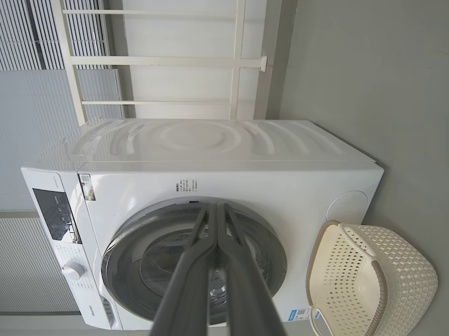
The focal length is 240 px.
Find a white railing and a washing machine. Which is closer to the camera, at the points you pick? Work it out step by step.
White railing: pixel (234, 62), depth ≈ 106.0 cm
Washing machine: pixel (124, 181), depth ≈ 46.7 cm
Compare the depths: 46.7 < 106.0
Closer: washing machine
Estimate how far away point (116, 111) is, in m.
1.185
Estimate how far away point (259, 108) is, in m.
1.188
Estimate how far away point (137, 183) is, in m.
0.470
